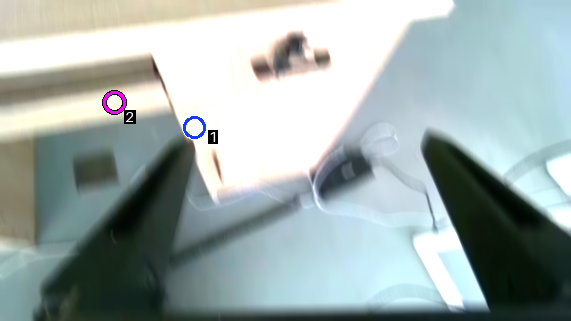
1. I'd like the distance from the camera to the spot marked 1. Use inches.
17.4
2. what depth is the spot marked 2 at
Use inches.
13.4
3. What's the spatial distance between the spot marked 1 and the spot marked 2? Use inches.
4.8
